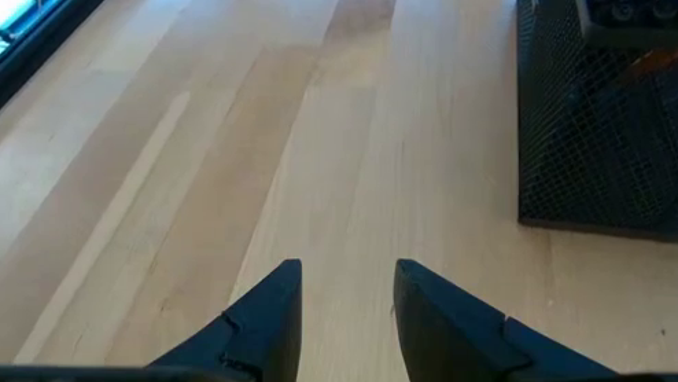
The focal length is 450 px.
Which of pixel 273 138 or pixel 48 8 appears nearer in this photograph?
pixel 273 138

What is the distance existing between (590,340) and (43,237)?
0.271 meters

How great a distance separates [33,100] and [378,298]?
0.304 metres

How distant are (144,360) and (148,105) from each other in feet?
0.612

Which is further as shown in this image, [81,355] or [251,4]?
[251,4]

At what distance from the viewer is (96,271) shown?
0.217 m

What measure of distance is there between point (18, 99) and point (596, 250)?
393mm

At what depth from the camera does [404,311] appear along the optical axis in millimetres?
95

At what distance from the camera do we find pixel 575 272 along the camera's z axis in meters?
0.196

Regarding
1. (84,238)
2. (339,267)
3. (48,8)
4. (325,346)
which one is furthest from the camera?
(48,8)

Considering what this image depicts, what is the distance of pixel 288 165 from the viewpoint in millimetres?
253

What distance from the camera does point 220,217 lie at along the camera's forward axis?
0.762ft

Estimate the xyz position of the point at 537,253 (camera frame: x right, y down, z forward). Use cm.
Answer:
(8.8, 2.8, 20.3)

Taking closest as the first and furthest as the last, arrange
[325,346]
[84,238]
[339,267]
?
[325,346], [339,267], [84,238]

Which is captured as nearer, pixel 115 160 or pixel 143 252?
pixel 143 252

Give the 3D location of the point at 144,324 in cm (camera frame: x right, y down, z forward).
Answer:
(-8.9, 6.1, 19.5)

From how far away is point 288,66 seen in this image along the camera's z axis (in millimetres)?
316

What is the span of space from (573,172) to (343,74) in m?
0.165

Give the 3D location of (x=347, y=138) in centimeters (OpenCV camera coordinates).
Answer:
(0.5, -3.1, 26.2)

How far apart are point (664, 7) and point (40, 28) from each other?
428 millimetres

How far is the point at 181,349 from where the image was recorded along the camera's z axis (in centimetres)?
6.1

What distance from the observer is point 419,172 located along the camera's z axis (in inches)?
9.43

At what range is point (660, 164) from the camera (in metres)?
0.174
